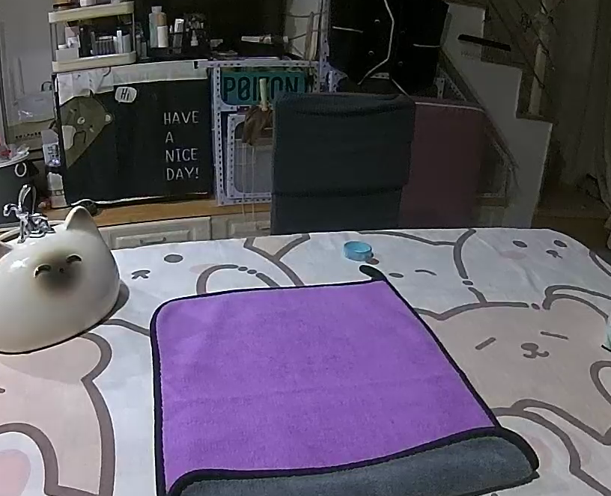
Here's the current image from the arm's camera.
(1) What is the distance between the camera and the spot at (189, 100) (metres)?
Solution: 2.17
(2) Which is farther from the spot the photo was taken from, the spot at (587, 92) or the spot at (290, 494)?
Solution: spot at (587, 92)
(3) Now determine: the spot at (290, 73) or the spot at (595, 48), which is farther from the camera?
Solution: spot at (595, 48)
